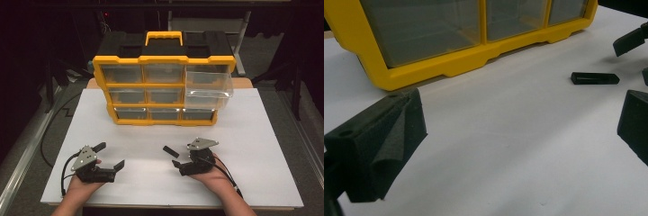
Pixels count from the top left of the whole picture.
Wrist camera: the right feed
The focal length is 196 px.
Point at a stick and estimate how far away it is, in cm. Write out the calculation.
Location: (595, 78)
Edge pixels: (570, 78), (618, 78)
Size in pixels = 618 − 570 = 48 px
Physical size ≈ 6.4 cm
Depth = focal length × physical size / size in pixels = 196 × 6.4 / 48 = 26.1 cm
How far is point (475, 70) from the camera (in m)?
0.260
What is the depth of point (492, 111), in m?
0.202
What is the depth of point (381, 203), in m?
0.127
